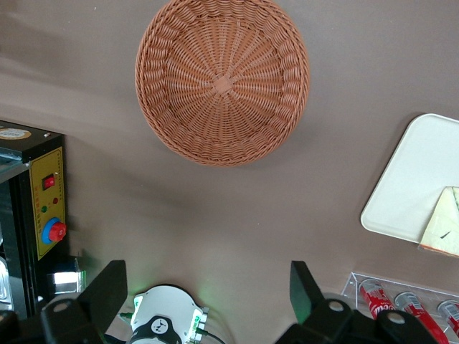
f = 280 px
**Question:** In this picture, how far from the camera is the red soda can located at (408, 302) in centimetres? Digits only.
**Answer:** 64.8

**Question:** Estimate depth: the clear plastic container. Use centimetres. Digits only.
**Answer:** 67.0

